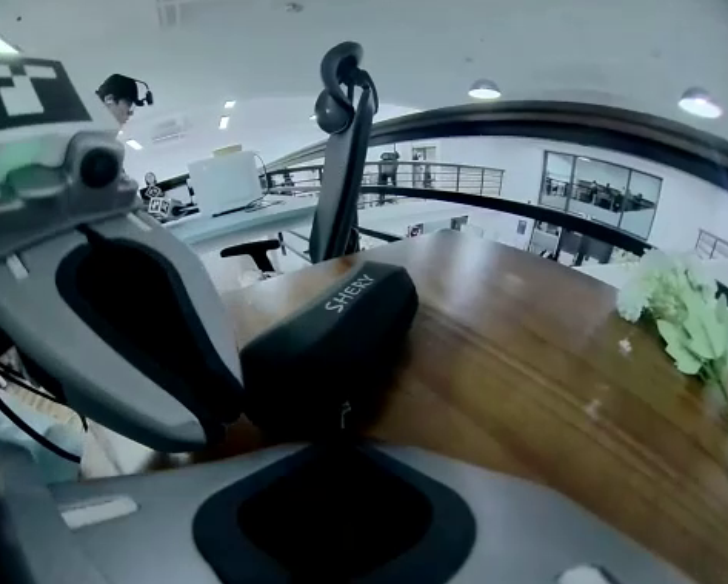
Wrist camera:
Which of the spot at pixel (499, 165) and the spot at pixel (183, 444) is at the front, depth-wise? -> Should be the spot at pixel (183, 444).
For this image, determine the depth of the spot at pixel (405, 154). -> Depth: 4552 mm.
Any case in view? -> yes
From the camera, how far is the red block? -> I'd need a view that shows the red block, and this one doesn't.
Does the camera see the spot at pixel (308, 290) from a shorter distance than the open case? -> I can't see the open case here.
